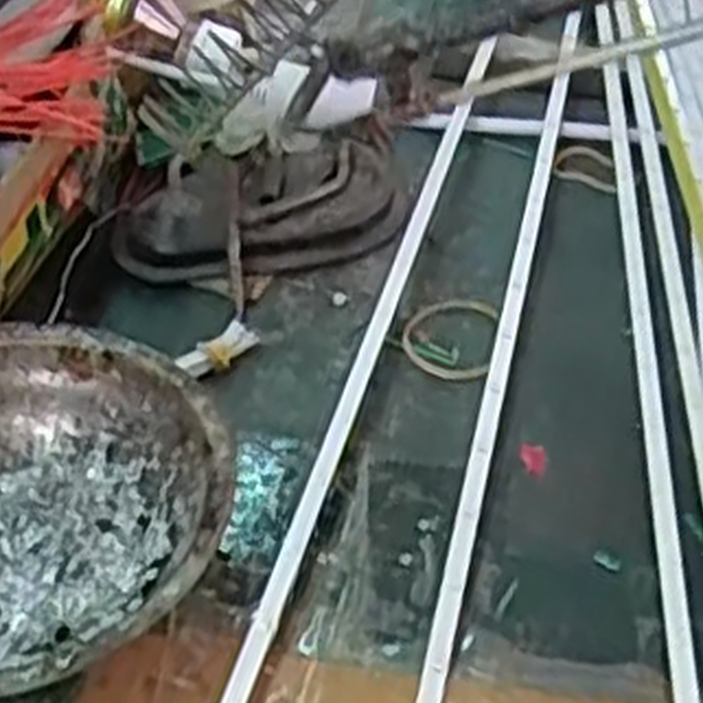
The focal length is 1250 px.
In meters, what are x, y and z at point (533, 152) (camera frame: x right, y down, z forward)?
(0.074, -0.081, 0.506)

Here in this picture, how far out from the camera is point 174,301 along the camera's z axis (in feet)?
1.508

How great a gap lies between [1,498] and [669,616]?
0.638 feet

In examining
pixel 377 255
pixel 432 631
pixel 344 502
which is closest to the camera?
pixel 432 631

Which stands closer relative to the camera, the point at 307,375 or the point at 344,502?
the point at 344,502

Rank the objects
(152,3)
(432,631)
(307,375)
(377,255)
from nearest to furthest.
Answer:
1. (432,631)
2. (307,375)
3. (377,255)
4. (152,3)

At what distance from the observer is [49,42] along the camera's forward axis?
0.448m

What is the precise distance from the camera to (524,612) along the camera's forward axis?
14.05 inches

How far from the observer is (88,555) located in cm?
35.9

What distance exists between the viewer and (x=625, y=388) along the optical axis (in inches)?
16.84

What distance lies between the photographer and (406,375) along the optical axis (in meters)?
0.425

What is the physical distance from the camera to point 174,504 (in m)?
0.368

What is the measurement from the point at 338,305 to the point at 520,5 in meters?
0.193

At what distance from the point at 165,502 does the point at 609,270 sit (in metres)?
0.200

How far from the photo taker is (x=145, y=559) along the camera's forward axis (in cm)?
36.3

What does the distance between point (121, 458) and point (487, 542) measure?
0.370 ft

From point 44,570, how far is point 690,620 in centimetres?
17.7

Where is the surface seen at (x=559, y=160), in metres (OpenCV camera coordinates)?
(0.086, -0.078, 0.511)

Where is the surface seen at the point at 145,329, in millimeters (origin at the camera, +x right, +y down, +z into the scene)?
(-76, -8, 458)

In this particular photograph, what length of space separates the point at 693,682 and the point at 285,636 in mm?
107

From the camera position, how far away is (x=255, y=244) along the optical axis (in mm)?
459

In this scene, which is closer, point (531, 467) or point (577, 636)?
point (577, 636)

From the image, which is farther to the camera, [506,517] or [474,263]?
[474,263]
